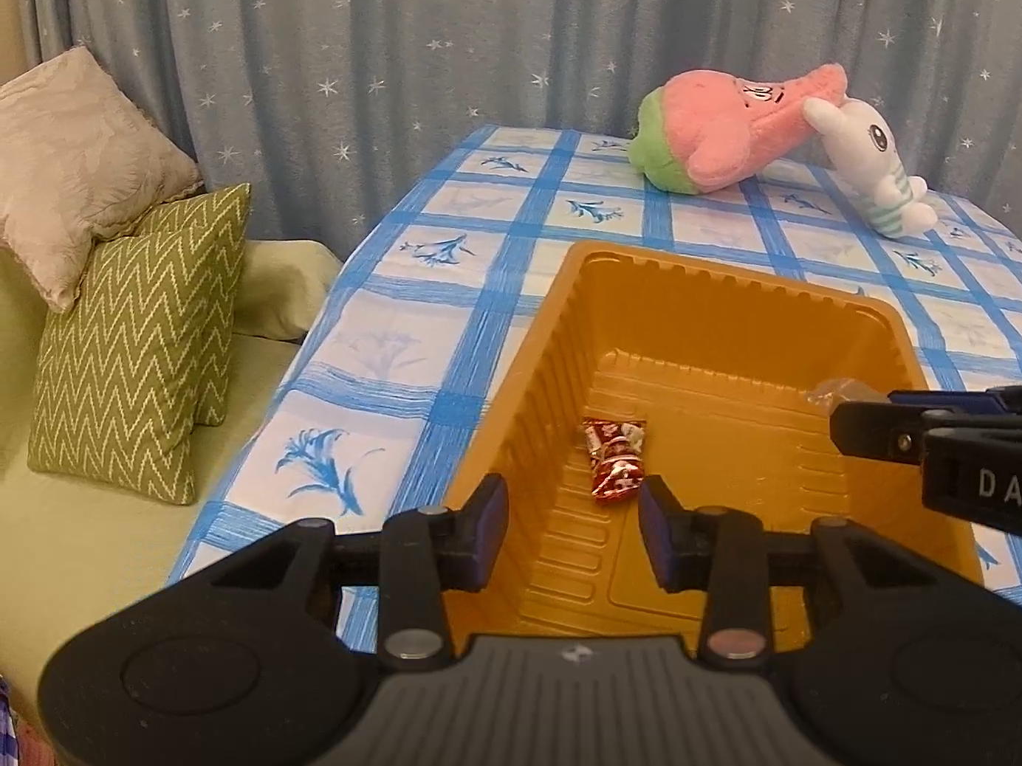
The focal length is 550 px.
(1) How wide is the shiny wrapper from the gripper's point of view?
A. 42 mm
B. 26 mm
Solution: B.
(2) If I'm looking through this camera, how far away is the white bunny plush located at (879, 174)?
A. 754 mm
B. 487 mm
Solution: B.
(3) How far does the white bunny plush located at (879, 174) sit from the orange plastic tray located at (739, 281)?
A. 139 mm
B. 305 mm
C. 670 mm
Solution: B.
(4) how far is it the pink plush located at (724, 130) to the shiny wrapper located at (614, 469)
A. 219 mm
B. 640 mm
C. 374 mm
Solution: C.
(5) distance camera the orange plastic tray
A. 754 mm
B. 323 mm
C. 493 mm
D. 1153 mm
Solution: B.
